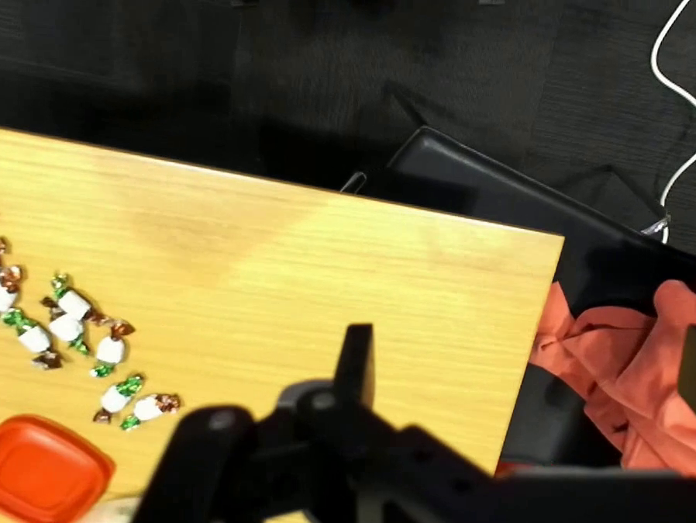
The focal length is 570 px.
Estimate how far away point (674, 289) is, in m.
0.64
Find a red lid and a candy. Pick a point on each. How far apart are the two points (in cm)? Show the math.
Red lid: at (40, 472), depth ≈ 54.5 cm
Candy: at (157, 404), depth ≈ 53.0 cm
Offset across the image ≈ 13.7 cm
Depth offset = 54.5 − 53.0 = 1.5 cm
Total distance = √(offset across the image² + depth offset²) = √(13.7² + 1.5²) = 13.8 cm
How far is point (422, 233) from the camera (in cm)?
48.9
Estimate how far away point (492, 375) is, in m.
0.54
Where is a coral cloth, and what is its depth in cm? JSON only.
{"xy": [612, 350], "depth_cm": 73.4}
